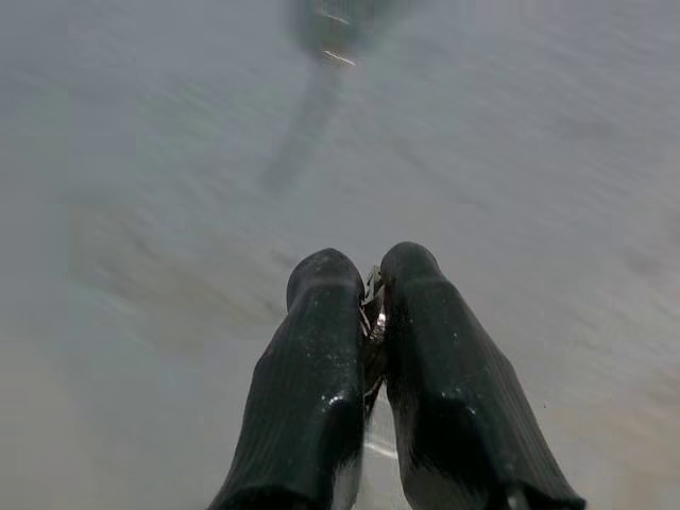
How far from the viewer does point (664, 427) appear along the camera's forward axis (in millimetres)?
160

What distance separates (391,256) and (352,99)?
0.078 metres

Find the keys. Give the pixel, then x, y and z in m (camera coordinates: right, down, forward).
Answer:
(373,318), at (0.007, 0.013, 0.083)

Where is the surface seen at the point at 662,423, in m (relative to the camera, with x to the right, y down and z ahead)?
(0.119, 0.065, 0.160)

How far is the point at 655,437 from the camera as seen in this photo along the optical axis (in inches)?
6.33

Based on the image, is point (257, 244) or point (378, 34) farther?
point (257, 244)

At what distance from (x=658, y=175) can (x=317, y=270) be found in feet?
0.393

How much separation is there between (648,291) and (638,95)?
65mm

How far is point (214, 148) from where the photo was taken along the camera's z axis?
16.8cm

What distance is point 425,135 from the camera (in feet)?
0.486

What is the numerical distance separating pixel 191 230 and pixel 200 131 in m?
0.043

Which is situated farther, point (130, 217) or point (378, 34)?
point (130, 217)

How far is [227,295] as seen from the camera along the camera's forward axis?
0.193m

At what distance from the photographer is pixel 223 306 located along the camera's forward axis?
19.5cm

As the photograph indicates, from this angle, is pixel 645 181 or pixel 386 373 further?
pixel 645 181

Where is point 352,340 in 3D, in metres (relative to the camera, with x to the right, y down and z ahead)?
(0.002, 0.014, 0.066)

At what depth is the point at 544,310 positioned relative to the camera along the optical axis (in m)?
0.157

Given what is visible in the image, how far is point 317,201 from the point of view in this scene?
6.52 inches
